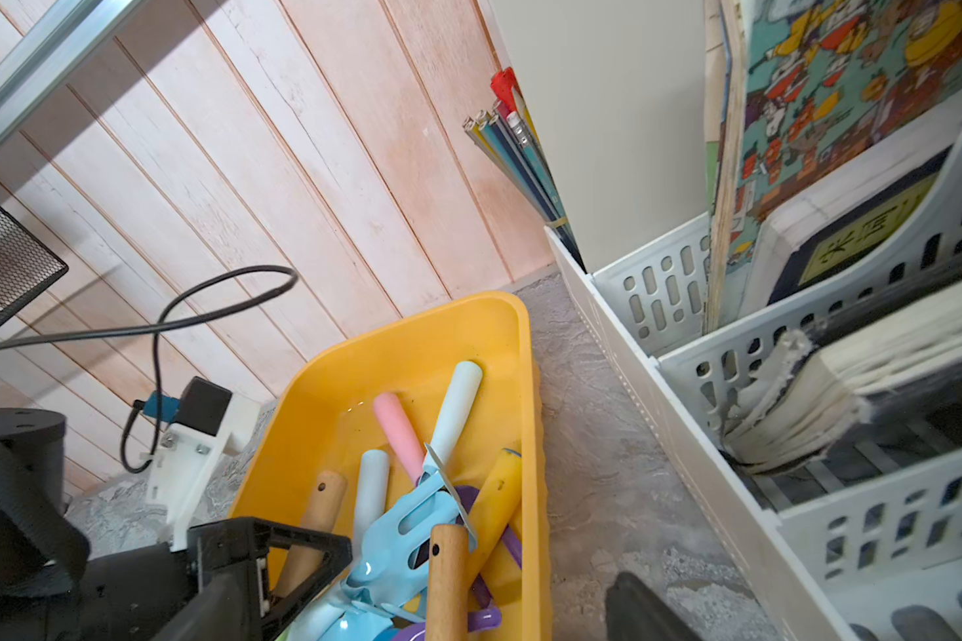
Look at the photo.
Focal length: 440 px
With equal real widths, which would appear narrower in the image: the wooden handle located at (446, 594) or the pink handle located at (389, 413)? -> the pink handle
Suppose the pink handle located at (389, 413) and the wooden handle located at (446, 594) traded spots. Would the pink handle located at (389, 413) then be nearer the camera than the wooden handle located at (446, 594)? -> yes
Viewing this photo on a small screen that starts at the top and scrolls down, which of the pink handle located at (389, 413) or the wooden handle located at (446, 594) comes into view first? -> the pink handle
